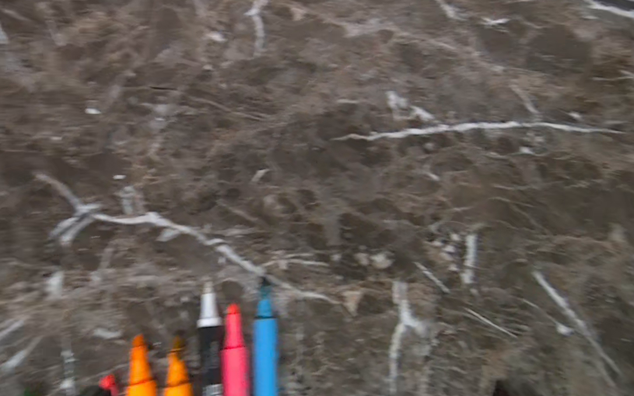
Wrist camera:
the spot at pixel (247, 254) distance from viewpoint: 27.8 centimeters
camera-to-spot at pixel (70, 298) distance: 24.8 centimeters
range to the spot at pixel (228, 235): 28.0 centimeters
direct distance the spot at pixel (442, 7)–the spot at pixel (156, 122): 29.7 centimeters
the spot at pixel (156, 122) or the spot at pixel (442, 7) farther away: The spot at pixel (442, 7)
